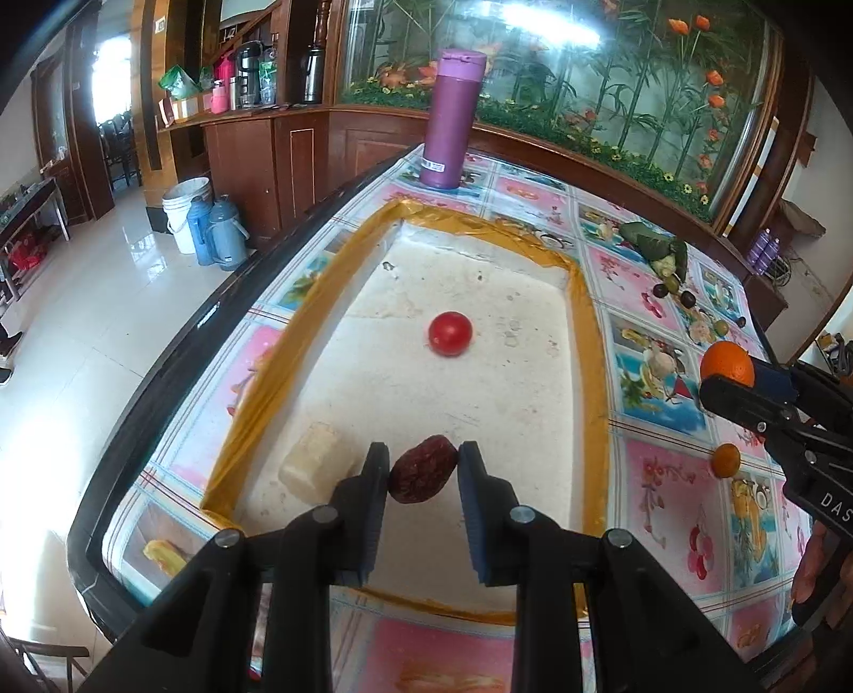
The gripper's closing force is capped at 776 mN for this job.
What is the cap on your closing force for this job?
776 mN
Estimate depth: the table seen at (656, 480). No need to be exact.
~19 centimetres.
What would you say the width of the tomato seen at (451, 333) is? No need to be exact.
~3 centimetres.
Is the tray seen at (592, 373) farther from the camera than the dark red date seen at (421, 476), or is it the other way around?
The tray.
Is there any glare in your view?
Yes, bright light reflects off the glass panel and the shiny floor.
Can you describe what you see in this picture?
A black gripper holds a dark, wrinkled item over a shallow tray on a table with a colourful patterned cover, in a room with a tiled floor and wooden furniture.
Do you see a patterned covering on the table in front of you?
Yes, a colourful one.
